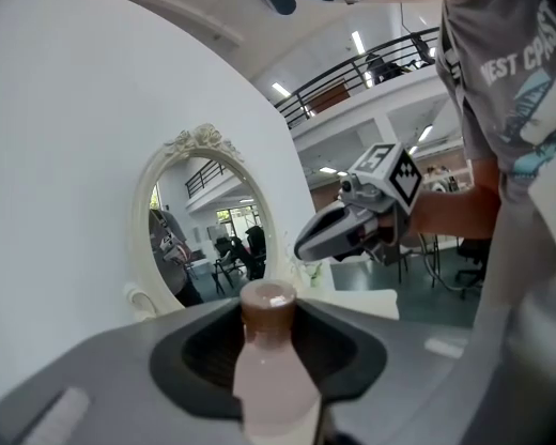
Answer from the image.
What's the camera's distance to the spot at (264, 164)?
80 cm
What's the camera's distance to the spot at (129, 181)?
30 cm
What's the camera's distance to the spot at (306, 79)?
472 cm
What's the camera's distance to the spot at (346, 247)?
19 cm
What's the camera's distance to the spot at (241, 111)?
76 cm
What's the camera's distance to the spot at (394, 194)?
17 cm
